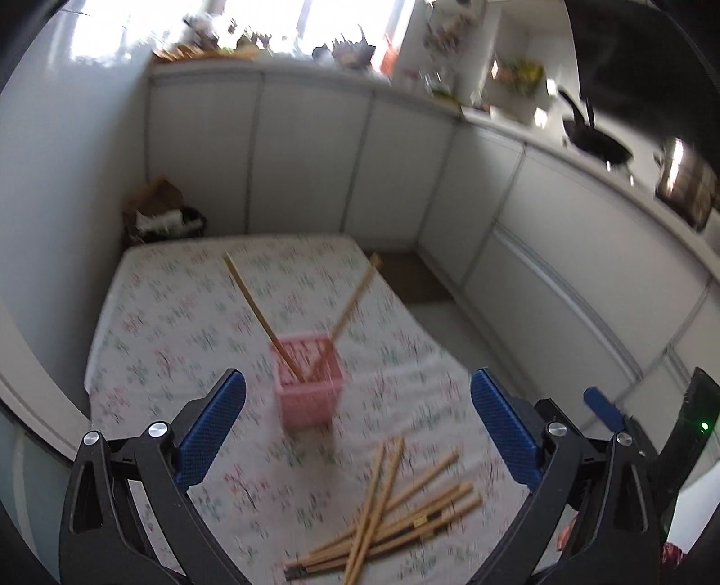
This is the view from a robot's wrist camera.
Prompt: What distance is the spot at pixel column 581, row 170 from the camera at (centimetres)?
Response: approximately 54 cm

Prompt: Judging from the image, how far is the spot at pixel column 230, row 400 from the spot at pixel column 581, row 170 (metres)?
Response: approximately 0.90 m

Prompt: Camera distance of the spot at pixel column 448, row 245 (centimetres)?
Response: approximately 114 cm

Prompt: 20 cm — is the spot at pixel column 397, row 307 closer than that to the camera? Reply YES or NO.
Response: NO

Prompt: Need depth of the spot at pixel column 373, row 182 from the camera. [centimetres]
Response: approximately 106 cm

